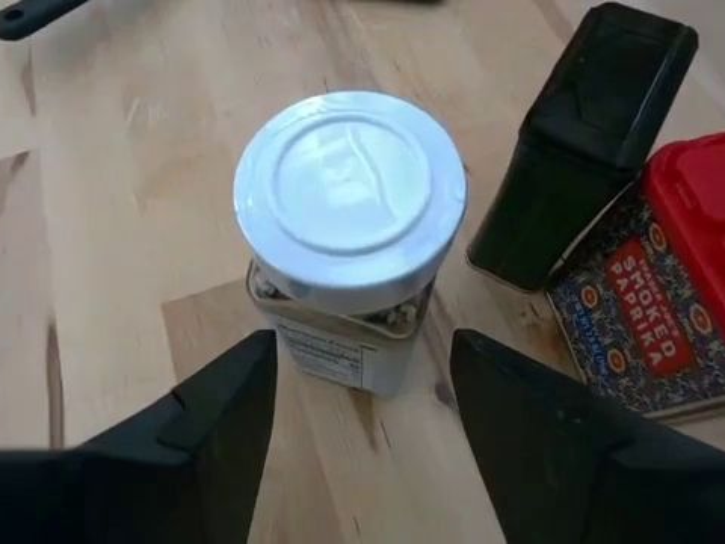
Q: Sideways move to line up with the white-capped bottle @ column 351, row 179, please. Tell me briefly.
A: Should be 0.6 centimeters left.
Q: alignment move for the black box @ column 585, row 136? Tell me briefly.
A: Move 5.6 centimeters right and 4.4 centimeters up.
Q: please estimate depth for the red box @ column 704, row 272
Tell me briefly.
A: 11.3 centimeters or so.
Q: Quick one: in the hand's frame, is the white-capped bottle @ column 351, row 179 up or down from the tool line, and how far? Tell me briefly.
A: Around 4.0 centimeters up, I think.
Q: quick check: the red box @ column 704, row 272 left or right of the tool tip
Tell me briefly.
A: Right!
